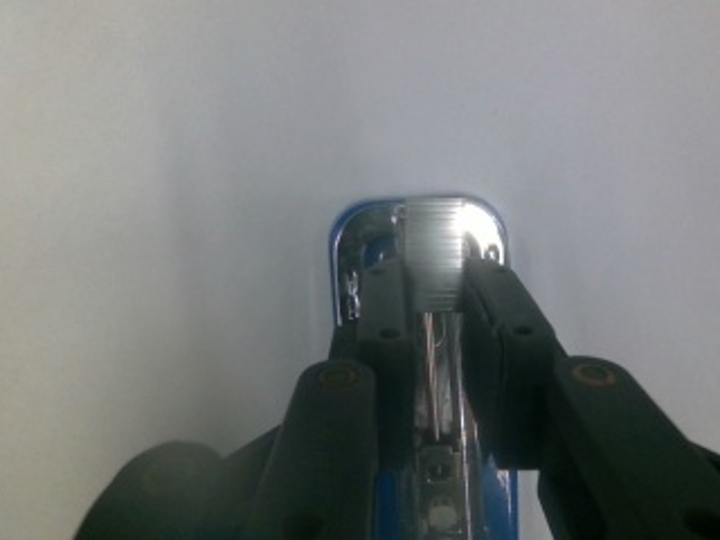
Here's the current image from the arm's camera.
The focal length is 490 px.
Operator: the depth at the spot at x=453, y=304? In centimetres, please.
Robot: about 10.9 cm
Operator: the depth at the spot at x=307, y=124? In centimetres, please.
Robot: about 16.8 cm
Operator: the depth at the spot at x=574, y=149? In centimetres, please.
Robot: about 16.1 cm
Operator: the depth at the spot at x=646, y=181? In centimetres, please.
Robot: about 15.9 cm
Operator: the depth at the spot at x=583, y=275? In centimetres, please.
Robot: about 16.0 cm
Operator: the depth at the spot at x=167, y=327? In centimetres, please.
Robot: about 17.0 cm
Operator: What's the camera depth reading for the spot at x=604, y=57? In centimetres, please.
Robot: about 16.1 cm
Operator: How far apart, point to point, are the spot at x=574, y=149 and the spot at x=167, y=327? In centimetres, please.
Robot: about 15.0 cm
